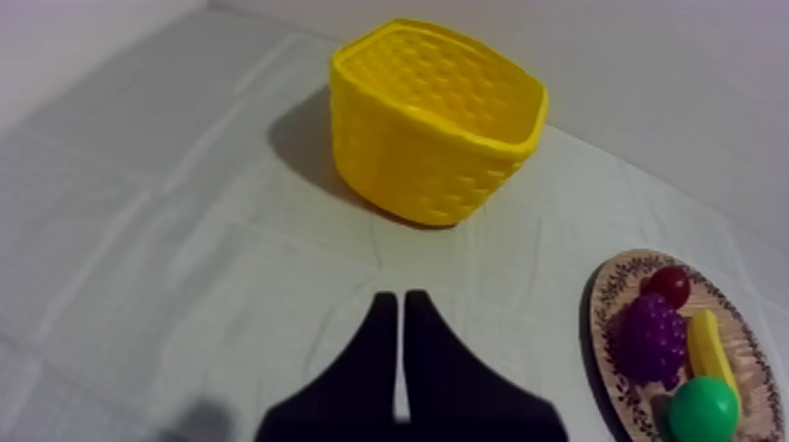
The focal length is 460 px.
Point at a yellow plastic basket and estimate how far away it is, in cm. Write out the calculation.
Position in the image: (423, 154)
Edges: (331, 86), (521, 161)
Size in pixels = sqrt((521 - 331)^2 + (161 - 86)^2) = 204 px
Physical size ≈ 16.9 cm
Distance from the camera = focal length * physical size / size in pixels = 460 * 16.9 / 204 = 38.1 cm
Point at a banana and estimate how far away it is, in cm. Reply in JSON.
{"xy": [705, 347], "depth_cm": 38.1}
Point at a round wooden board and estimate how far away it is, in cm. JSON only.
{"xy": [639, 402], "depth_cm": 33.6}
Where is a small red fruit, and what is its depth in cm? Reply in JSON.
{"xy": [669, 281], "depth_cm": 41.8}
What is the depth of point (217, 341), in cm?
28.2
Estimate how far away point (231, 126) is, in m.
0.448
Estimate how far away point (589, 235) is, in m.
0.502
